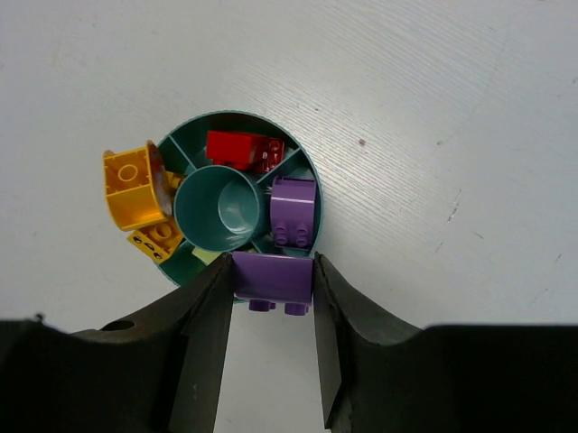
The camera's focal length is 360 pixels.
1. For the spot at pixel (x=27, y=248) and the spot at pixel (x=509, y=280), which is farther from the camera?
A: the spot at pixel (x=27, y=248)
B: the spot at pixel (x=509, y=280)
A: the spot at pixel (x=27, y=248)
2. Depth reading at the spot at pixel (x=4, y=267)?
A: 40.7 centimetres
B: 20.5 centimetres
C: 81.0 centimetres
A: 40.7 centimetres
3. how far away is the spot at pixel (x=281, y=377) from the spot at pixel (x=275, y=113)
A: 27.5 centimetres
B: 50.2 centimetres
A: 27.5 centimetres
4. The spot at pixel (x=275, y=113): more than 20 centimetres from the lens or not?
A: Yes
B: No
A: Yes
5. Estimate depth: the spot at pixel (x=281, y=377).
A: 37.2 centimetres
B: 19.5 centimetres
A: 37.2 centimetres
